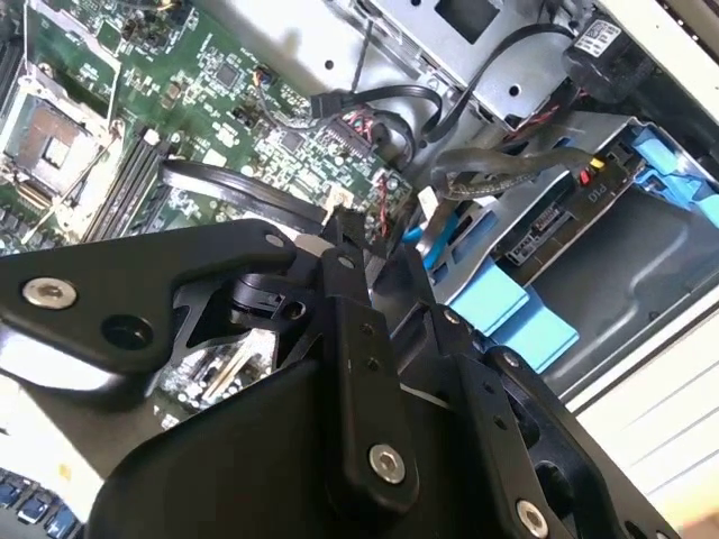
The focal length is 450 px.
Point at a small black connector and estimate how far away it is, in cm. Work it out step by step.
Location: (326, 106)
Endpoints: (311, 105), (343, 105)
Apparent size = 343 - 311 = 32 px
Physical size ≈ 1.9 cm
Depth = focal length * physical size / apparent size = 450 * 1.9 / 32 = 26.7 cm
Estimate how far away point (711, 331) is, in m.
0.35
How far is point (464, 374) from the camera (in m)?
0.09
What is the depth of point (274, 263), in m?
0.10
